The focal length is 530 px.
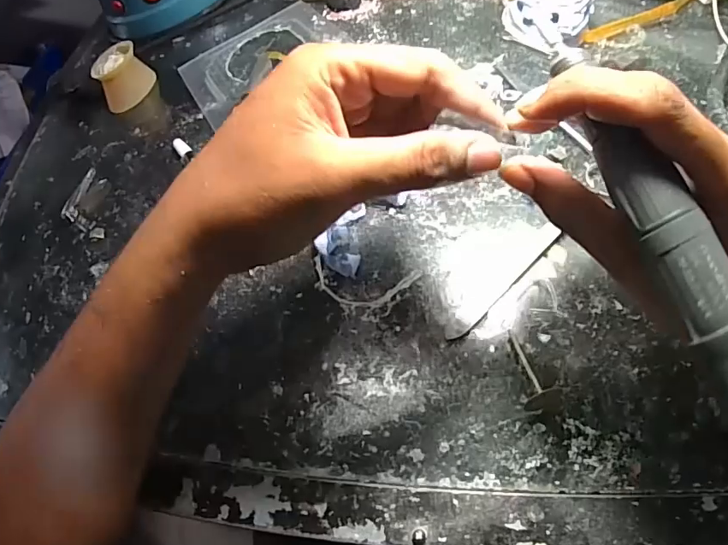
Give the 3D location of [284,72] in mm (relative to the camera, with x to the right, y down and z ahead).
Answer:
(-33, -73, 184)

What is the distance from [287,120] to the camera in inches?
7.03

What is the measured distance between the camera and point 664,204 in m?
0.149

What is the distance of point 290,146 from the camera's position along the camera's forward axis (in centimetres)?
17.7

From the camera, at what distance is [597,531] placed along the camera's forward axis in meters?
0.220

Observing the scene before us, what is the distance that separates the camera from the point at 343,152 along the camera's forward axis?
175 millimetres

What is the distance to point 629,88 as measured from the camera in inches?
5.60

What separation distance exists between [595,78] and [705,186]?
5.2 cm

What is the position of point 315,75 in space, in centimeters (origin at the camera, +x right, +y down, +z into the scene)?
(-2.1, -7.1, 18.1)

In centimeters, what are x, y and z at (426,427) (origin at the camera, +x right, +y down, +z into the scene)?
(3.1, 7.9, 26.1)

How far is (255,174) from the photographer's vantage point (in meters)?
0.178

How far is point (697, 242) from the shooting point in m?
0.143

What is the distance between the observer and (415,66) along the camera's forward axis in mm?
187
